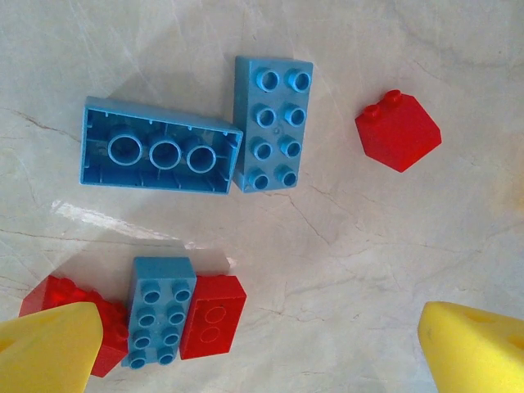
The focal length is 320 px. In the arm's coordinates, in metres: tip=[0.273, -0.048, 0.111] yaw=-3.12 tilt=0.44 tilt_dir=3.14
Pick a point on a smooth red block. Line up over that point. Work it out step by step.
Smooth red block: at (213, 314)
Spot straight below the gripper: (181, 191)
Gap right in the picture ~ 0.005 m
Gap up in the picture ~ -0.074 m
Picture right, in the arm's axes = (cos(yaw), sin(yaw)) = (cos(-3.12), sin(-3.12)) = (-1.000, -0.022)
Picture up, in the arm's axes = (-sin(yaw), cos(yaw)) = (0.022, -1.000)
Move = gap right * picture right + gap up * picture up = 0.005 * (-1.000, -0.022) + (-0.074) * (0.022, -1.000) = (-0.007, 0.074) m
Target = tip + move = (0.273, -0.048) + (-0.007, 0.074) = (0.266, 0.026) m
Distance to move = sqrt((-0.007)**2 + 0.074**2) = 0.074 m
Lined up before the move (within 0.02 m)? 0.074 >= 0.02, so no
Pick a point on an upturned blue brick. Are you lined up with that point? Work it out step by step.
Upturned blue brick: at (159, 155)
Spot straight below the gripper: (181, 191)
Gap right in the picture ~ -0.011 m
Gap up in the picture ~ 0.027 m
Picture right, in the arm's axes = (cos(yaw), sin(yaw)) = (cos(-3.12), sin(-3.12)) = (-1.000, -0.022)
Picture up, in the arm's axes = (-sin(yaw), cos(yaw)) = (0.022, -1.000)
Move = gap right * picture right + gap up * picture up = -0.011 * (-1.000, -0.022) + 0.027 * (0.022, -1.000) = (0.012, -0.027) m
Target = tip + move = (0.273, -0.048) + (0.012, -0.027) = (0.285, -0.075) m
Distance to move = sqrt(0.012**2 + (-0.027)**2) = 0.030 m
Lined up (within 0.02 m)? 0.030 >= 0.02, so no
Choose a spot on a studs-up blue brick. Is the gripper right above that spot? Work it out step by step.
Studs-up blue brick: at (274, 124)
Spot straight below the gripper: (181, 191)
Gap right in the picture ~ 0.044 m
Gap up in the picture ~ 0.035 m
Picture right, in the arm's axes = (cos(yaw), sin(yaw)) = (cos(-3.12), sin(-3.12)) = (-1.000, -0.022)
Picture up, in the arm's axes = (-sin(yaw), cos(yaw)) = (0.022, -1.000)
Move = gap right * picture right + gap up * picture up = 0.044 * (-1.000, -0.022) + 0.035 * (0.022, -1.000) = (-0.043, -0.036) m
Target = tip + move = (0.273, -0.048) + (-0.043, -0.036) = (0.230, -0.084) m
Distance to move = sqrt((-0.043)**2 + (-0.036)**2) = 0.056 m
Lined up (within 0.02 m)? 0.056 >= 0.02, so no
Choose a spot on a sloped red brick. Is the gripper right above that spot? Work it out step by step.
Sloped red brick: at (399, 131)
Spot straight below the gripper: (181, 191)
Gap right in the picture ~ 0.121 m
Gap up in the picture ~ 0.024 m
Picture right, in the arm's axes = (cos(yaw), sin(yaw)) = (cos(-3.12), sin(-3.12)) = (-1.000, -0.022)
Picture up, in the arm's axes = (-sin(yaw), cos(yaw)) = (0.022, -1.000)
Move = gap right * picture right + gap up * picture up = 0.121 * (-1.000, -0.022) + 0.024 * (0.022, -1.000) = (-0.120, -0.027) m
Target = tip + move = (0.273, -0.048) + (-0.120, -0.027) = (0.153, -0.075) m
Distance to move = sqrt((-0.120)**2 + (-0.027)**2) = 0.123 m
Lined up (within 0.02 m)? 0.123 >= 0.02, so no
